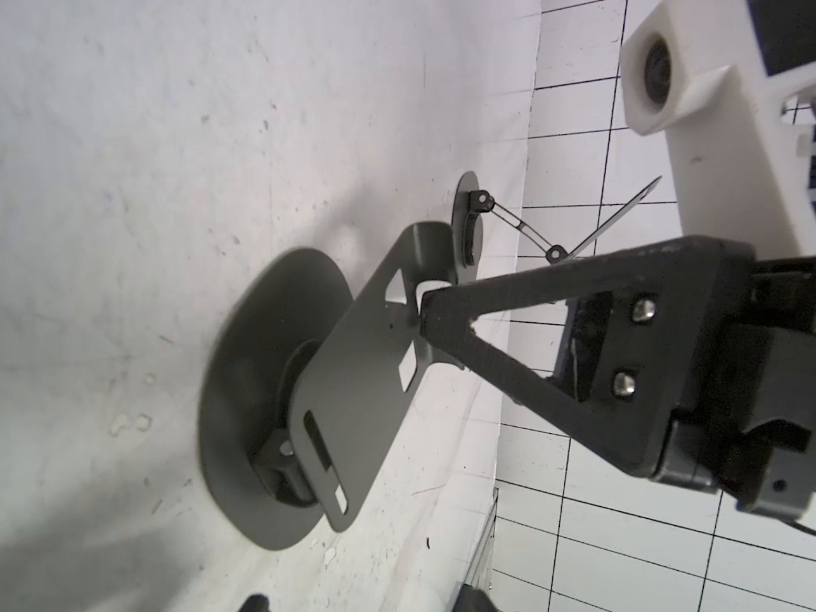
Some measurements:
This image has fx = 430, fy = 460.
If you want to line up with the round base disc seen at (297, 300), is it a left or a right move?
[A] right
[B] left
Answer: B
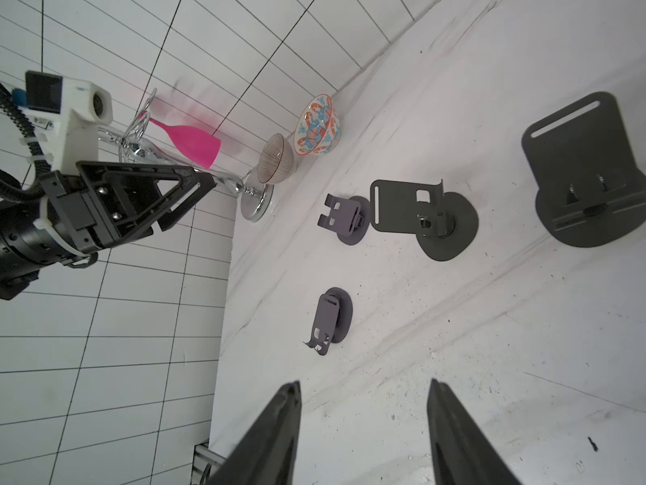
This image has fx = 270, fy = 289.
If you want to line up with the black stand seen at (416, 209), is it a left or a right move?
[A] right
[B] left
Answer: A
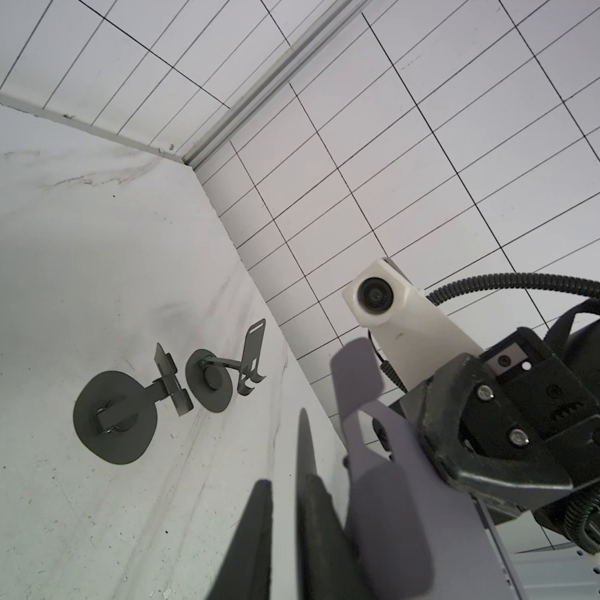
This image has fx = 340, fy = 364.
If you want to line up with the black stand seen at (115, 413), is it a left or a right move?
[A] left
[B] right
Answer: A
